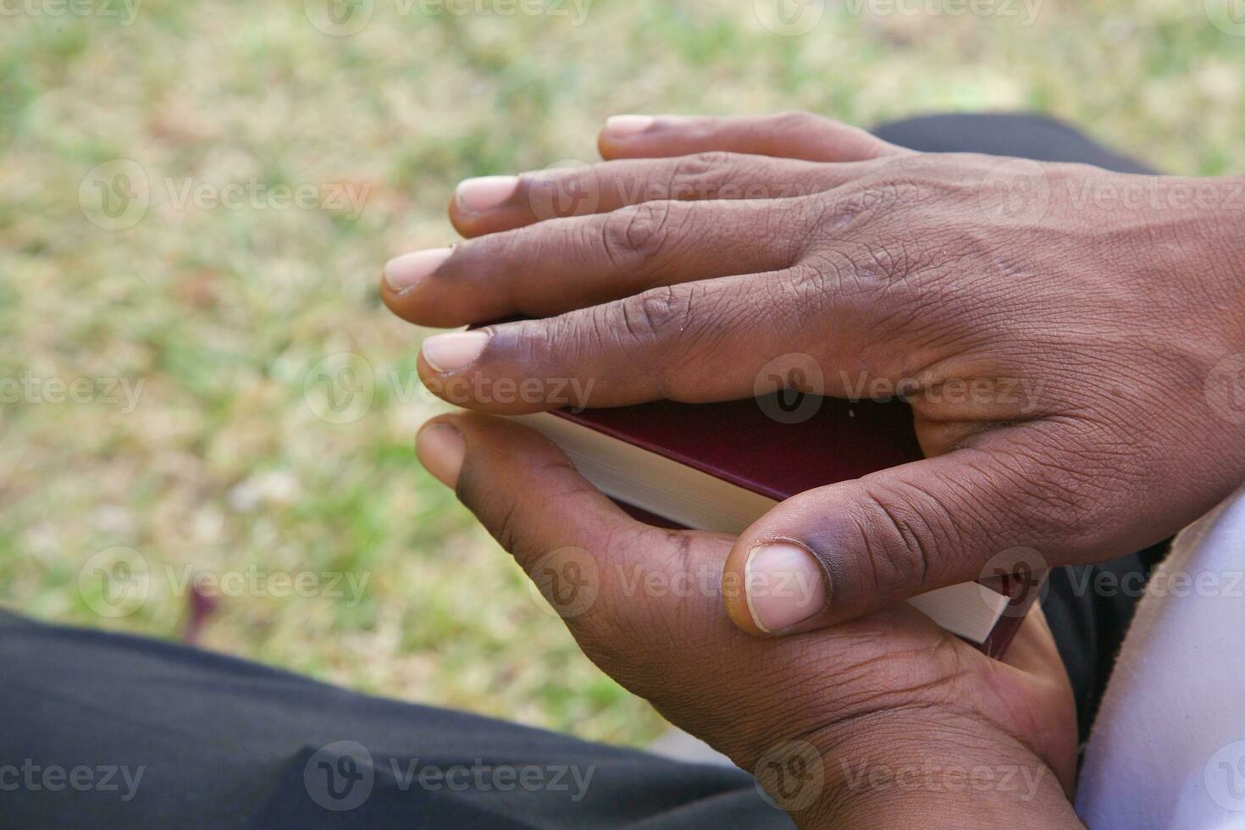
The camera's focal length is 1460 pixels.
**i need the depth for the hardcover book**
Roughly 27.5 centimetres.

